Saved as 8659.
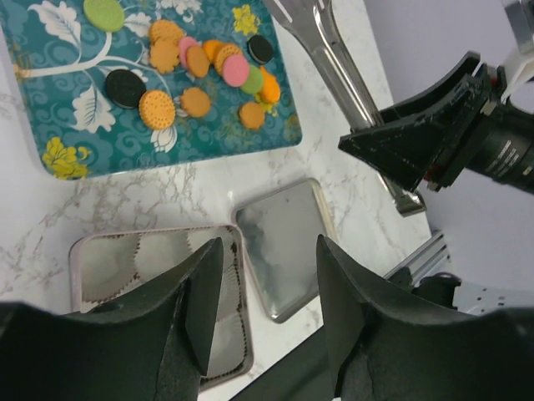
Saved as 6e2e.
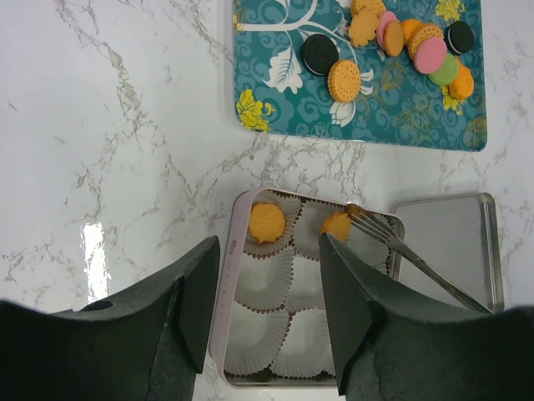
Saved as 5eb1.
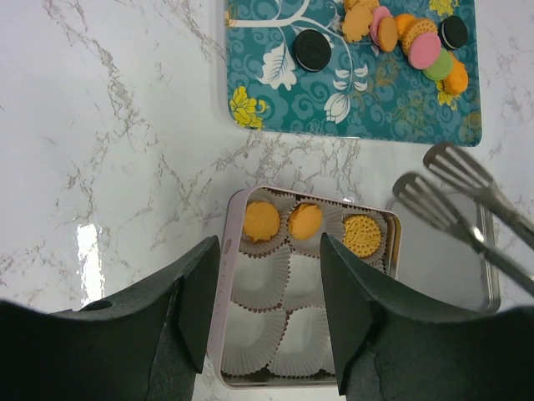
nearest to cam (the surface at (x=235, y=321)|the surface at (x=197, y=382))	the surface at (x=197, y=382)
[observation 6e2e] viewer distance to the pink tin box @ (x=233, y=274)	29.5 cm
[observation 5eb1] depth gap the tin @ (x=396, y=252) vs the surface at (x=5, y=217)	8.6 cm
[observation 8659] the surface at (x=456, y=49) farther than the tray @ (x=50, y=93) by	36.3 cm
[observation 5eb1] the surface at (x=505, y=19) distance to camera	53.1 cm
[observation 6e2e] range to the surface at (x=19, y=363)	3.7 cm
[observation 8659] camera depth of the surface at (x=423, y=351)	5.0 cm
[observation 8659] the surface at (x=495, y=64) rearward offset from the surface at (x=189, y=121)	22.6 cm
